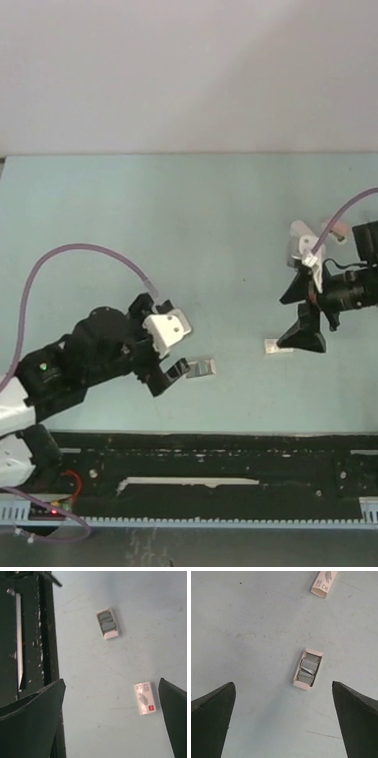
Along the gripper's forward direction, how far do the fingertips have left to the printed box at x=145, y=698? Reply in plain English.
Looks like 5.7 cm.
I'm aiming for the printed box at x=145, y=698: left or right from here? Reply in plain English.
Right, judging by the image.
